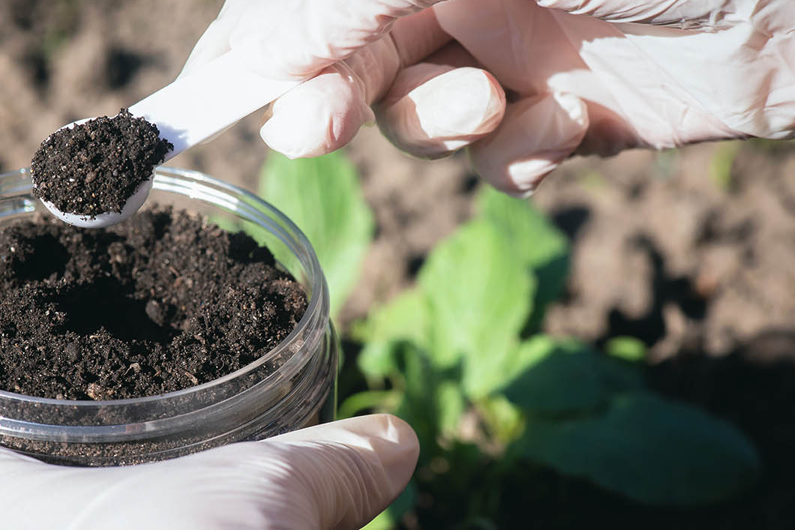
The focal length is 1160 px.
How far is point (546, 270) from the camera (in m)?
0.403
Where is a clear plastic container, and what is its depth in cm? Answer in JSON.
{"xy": [124, 420], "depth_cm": 21.1}
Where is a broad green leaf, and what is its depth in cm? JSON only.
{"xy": [648, 451], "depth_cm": 34.9}
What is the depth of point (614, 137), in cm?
30.9
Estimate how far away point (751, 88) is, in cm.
26.2
